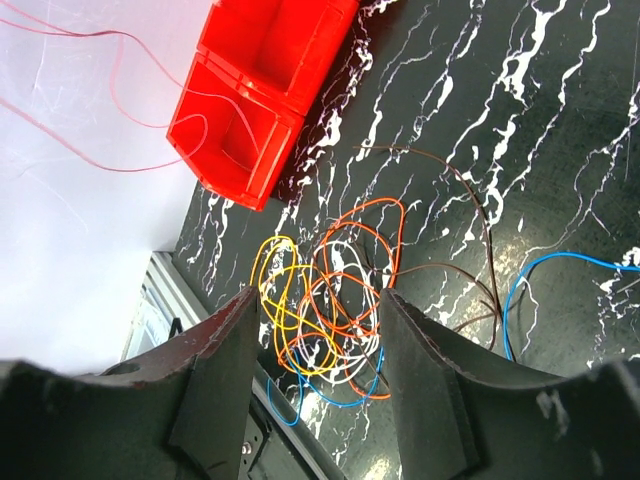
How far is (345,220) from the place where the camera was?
15.88 inches

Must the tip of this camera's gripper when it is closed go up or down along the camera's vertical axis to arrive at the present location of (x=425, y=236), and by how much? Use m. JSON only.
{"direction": "up", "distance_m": 0.026}

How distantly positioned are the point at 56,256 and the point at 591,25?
0.71 metres

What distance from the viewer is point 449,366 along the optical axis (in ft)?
0.25

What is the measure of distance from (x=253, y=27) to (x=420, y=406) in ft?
1.73

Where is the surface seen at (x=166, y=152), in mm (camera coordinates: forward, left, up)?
(633, 255, 149)

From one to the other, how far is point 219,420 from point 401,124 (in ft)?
1.08

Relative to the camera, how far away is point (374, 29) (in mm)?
393

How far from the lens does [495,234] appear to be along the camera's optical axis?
0.30 meters

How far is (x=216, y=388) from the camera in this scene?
0.09 m

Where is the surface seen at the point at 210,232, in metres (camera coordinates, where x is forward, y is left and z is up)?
(0.582, 0.169, 0.018)

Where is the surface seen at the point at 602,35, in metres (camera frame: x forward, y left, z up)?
(0.260, -0.187, 0.140)

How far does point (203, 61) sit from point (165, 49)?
0.14 metres

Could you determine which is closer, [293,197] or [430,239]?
[430,239]

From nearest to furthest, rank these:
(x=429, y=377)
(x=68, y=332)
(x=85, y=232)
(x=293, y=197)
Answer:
1. (x=429, y=377)
2. (x=293, y=197)
3. (x=85, y=232)
4. (x=68, y=332)

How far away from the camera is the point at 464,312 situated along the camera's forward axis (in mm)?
313

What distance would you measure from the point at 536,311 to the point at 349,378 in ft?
0.61

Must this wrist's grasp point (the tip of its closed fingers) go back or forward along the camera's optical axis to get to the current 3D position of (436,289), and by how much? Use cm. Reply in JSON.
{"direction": "forward", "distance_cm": 18.1}

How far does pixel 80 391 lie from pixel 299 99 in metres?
0.40

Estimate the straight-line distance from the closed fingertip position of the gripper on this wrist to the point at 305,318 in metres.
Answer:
0.29

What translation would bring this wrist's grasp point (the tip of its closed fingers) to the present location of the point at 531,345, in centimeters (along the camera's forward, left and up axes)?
(12.9, -15.0, -5.3)

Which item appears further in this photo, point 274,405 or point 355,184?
point 274,405

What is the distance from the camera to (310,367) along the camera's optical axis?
1.396 ft

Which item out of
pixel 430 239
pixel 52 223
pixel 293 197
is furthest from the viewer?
pixel 52 223

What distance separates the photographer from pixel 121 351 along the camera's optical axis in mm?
780

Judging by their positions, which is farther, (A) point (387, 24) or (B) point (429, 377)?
(A) point (387, 24)

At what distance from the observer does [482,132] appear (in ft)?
1.02
